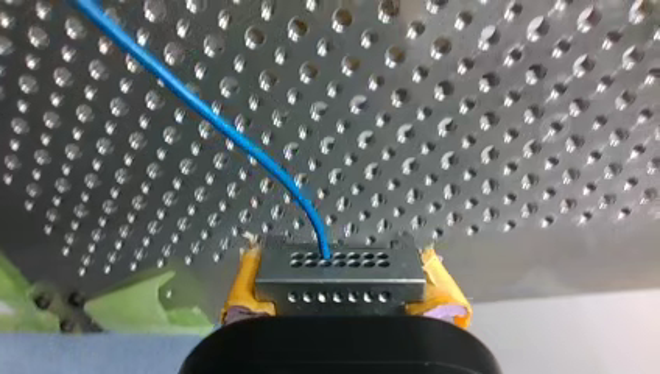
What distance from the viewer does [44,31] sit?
0.714ft

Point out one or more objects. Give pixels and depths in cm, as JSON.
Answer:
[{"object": "pinched perforated rectangular connector", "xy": [340, 276], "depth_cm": 12.3}]

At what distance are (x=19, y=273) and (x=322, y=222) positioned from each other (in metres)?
0.22

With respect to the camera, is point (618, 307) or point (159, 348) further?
point (159, 348)

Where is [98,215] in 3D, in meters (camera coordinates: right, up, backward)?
(-0.144, -0.010, -0.291)

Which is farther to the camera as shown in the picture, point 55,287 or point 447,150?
point 55,287

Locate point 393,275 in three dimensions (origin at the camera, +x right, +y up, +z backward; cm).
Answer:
(1.6, -2.0, -12.3)

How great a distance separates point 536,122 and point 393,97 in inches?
2.79

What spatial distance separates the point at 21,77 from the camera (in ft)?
0.77

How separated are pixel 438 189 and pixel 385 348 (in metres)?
0.18

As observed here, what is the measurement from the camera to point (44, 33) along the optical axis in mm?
218

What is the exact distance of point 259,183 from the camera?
10.43 inches

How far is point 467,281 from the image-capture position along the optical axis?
304 mm

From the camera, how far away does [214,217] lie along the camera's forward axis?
0.29 meters

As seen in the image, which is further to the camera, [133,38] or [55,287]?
[55,287]

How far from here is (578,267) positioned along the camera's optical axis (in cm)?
28.9

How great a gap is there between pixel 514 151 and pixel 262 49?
0.14 metres

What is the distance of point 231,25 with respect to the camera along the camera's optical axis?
8.24 inches
